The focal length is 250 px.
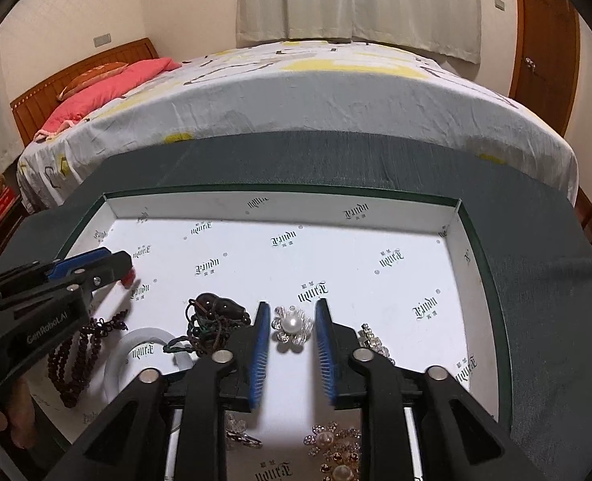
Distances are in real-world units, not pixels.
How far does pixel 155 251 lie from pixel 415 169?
28.5cm

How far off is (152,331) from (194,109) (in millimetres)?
395

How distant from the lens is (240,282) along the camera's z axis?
15.6 cm

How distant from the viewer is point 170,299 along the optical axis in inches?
5.89

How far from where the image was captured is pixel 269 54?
0.717 meters

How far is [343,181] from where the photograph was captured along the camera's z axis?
24.6cm

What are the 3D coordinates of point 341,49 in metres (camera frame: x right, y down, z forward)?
(0.170, -0.713, 0.705)

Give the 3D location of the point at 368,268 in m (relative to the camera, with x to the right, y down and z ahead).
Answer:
(0.047, 0.018, 0.155)

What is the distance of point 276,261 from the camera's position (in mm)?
164

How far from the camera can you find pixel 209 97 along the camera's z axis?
0.359m

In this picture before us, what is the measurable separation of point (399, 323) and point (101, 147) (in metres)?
0.704

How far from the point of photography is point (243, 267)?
163mm

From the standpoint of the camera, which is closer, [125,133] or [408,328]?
[408,328]

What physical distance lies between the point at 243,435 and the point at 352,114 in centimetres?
38.5

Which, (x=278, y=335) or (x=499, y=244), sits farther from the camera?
(x=499, y=244)

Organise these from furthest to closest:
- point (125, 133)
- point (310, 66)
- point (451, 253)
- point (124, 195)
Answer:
point (125, 133), point (310, 66), point (124, 195), point (451, 253)

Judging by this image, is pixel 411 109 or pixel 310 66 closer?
pixel 411 109

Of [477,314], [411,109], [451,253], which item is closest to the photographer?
[477,314]

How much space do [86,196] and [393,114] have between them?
1.639ft

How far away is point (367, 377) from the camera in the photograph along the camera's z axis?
67 mm

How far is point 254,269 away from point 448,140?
34.8cm

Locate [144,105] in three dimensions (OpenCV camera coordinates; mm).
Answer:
(-318, -290, 391)

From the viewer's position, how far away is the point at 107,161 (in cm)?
40.5
